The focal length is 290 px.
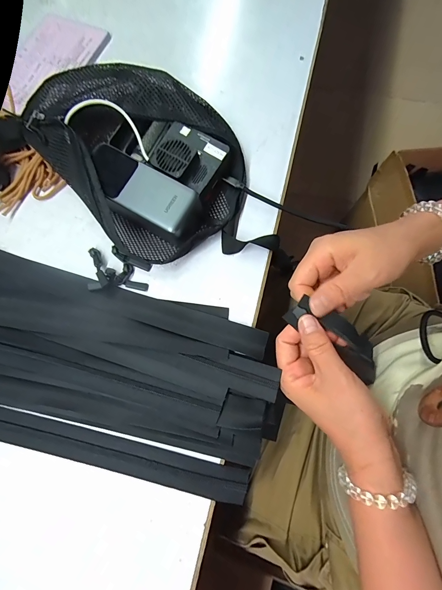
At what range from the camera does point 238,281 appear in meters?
0.35

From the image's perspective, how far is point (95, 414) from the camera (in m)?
0.28

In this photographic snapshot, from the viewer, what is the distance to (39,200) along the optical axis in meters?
0.35

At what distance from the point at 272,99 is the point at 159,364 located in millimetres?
376

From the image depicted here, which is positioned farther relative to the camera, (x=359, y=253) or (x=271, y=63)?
(x=271, y=63)

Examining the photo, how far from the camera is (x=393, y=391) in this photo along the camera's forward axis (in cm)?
28.5

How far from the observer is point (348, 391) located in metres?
0.22

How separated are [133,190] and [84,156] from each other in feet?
0.20

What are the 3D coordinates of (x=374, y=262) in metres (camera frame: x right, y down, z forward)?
(0.126, -0.027, 0.233)

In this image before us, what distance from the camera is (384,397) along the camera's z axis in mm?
285

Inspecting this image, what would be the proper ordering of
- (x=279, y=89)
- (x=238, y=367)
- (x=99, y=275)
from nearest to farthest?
(x=238, y=367) → (x=99, y=275) → (x=279, y=89)

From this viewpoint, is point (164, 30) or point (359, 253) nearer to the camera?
point (359, 253)

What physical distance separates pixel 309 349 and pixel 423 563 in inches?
6.91

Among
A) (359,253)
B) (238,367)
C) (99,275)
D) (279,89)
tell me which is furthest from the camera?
(279,89)

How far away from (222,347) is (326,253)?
0.14 meters

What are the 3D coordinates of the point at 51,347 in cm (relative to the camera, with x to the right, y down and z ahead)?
(-17.7, 5.5, 29.8)

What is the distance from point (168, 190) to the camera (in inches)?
11.70

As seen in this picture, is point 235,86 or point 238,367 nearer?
point 238,367

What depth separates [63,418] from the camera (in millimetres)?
285

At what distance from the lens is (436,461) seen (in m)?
0.23

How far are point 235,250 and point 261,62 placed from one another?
29.4 centimetres

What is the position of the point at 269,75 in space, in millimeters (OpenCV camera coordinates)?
(68, -307, 400)

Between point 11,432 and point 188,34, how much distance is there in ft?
1.82
